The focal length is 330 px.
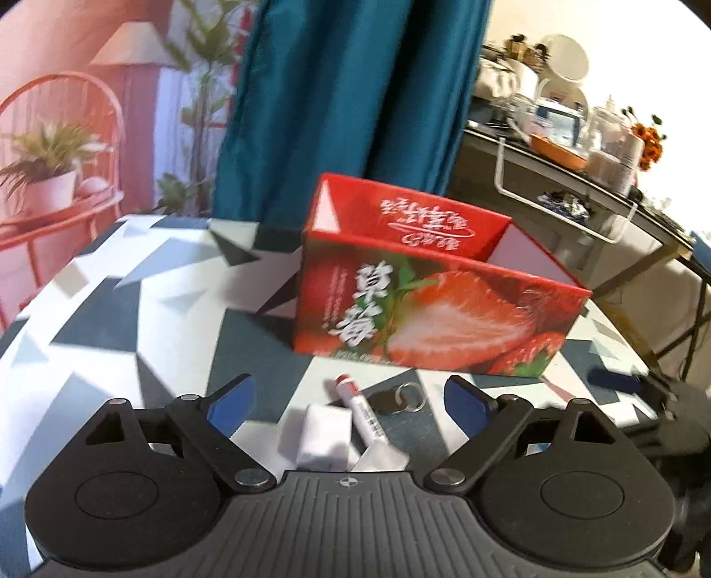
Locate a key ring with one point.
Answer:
(402,400)

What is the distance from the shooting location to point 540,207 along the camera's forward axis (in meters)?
0.600

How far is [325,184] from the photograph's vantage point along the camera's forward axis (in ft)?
1.409

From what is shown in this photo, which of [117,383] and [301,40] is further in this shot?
[301,40]

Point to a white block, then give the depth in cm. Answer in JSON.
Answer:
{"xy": [321, 438], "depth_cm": 22.4}

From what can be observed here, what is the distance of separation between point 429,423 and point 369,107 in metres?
0.451

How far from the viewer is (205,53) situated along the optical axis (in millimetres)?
710

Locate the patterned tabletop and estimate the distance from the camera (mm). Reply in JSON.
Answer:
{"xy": [111, 311], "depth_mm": 303}

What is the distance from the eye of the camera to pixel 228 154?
0.479m

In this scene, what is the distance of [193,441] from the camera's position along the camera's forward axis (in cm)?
7.0

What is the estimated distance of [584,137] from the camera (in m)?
0.722

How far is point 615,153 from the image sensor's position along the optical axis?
0.759m

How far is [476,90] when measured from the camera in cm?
58.6

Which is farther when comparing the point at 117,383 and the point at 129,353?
the point at 129,353

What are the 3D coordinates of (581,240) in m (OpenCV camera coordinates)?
(0.901, -0.233, 1.048)

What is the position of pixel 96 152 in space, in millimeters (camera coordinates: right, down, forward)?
(-624, -365, 580)

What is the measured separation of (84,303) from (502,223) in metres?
0.593

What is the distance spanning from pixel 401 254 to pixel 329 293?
0.071 m

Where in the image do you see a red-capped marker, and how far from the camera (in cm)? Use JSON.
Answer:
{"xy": [362, 409], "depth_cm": 25.9}

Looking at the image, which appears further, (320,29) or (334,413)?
(320,29)

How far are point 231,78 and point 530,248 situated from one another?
101.2 cm
